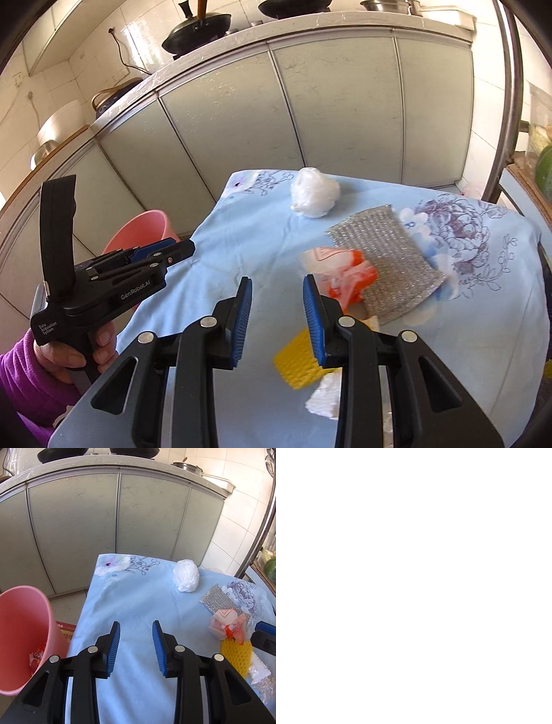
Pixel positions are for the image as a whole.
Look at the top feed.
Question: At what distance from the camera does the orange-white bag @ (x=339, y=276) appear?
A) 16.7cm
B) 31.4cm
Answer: A) 16.7cm

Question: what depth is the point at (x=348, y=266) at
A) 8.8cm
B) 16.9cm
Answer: B) 16.9cm

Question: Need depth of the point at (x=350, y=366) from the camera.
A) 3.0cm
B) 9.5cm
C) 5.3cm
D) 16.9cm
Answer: C) 5.3cm

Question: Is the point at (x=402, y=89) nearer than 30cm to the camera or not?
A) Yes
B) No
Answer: B) No

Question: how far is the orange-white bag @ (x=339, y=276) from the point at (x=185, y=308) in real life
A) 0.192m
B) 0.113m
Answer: A) 0.192m

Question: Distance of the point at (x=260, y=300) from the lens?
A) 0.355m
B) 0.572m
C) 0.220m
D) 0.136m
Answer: C) 0.220m

